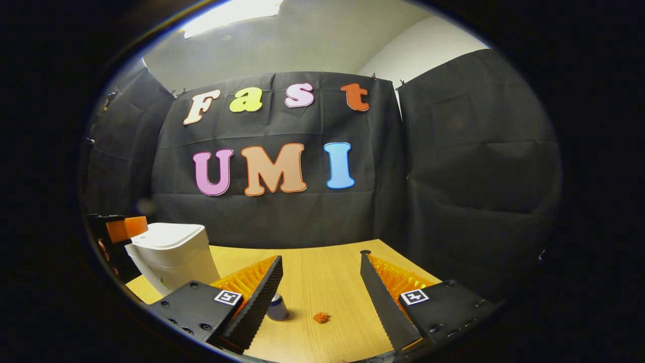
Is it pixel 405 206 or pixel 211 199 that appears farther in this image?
pixel 405 206

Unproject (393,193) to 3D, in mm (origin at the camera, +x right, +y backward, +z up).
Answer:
(573, -1191, 32)

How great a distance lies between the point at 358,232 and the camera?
1.130m

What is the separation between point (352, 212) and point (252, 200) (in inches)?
26.52

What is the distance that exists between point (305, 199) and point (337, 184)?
9.58 inches

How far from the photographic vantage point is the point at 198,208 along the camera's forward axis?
948 mm

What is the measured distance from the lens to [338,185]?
3.577 ft

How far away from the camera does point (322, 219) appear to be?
109.8 cm

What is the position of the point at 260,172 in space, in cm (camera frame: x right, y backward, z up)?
(-37.6, -101.4, 18.0)

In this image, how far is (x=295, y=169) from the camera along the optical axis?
1050 mm

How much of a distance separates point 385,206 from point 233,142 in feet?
3.978

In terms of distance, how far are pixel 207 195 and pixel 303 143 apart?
77.8cm

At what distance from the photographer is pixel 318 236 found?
1.097m

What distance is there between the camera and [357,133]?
1121 mm

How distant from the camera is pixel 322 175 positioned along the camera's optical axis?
1.089 meters
